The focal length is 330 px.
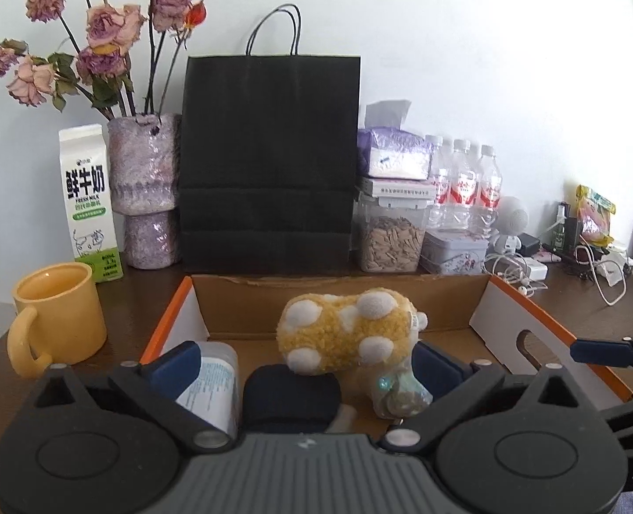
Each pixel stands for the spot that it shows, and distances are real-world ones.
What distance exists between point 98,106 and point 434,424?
20.61 inches

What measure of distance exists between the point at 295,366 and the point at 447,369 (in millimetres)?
134

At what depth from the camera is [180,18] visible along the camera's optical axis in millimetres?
301

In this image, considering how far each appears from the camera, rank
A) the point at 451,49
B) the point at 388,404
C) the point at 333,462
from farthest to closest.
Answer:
the point at 451,49, the point at 388,404, the point at 333,462

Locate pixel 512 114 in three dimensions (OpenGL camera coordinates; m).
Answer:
(0.417, 0.303, -0.558)

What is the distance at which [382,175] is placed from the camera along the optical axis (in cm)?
44.0

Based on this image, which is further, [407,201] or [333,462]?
[407,201]

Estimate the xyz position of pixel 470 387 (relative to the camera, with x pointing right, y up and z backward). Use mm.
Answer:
(43, -36, -79)

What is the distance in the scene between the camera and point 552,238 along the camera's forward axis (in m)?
0.644

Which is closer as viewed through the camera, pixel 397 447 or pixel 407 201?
pixel 397 447

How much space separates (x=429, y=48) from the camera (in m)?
0.501

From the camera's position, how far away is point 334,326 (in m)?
0.216

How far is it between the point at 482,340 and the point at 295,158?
0.338 meters

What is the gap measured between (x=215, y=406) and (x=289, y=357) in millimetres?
73

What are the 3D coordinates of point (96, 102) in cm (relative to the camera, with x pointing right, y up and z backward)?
(-31.7, 22.7, -35.9)

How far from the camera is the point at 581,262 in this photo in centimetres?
56.4

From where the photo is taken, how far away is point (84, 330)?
25.3 centimetres

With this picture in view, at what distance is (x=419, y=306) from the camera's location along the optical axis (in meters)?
0.336

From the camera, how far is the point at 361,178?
45.8cm

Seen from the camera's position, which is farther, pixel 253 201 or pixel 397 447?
pixel 253 201

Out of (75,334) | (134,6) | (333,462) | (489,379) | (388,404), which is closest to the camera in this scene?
(333,462)

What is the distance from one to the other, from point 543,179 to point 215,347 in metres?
0.765

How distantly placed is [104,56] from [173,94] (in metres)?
0.192
